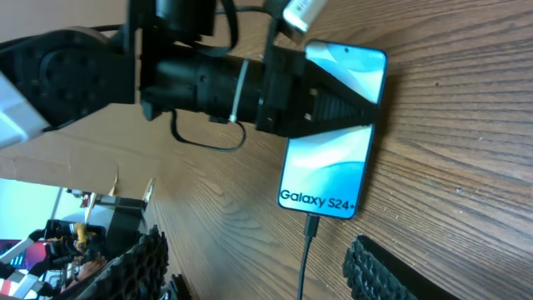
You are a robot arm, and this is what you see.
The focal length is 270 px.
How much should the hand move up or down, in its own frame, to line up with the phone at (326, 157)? Shift 3.9 cm down.
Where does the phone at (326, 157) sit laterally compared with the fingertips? Should be 5.6 cm right.
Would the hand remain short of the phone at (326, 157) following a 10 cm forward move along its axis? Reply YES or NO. YES.
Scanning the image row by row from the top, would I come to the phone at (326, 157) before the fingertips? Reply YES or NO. YES.
